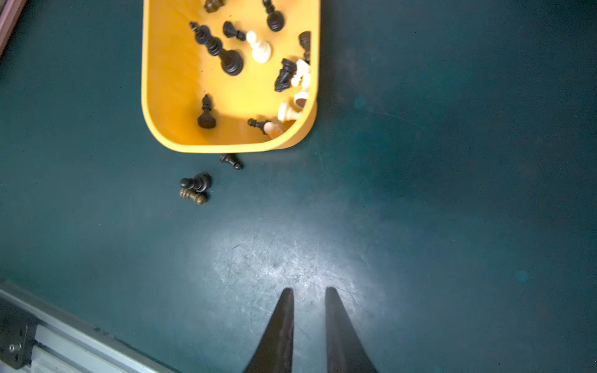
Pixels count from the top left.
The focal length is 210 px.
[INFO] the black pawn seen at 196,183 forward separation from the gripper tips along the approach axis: 15.7 cm
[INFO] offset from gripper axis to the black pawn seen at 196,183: 12.6 cm left; 2.1 cm down
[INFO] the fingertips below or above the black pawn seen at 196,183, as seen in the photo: below
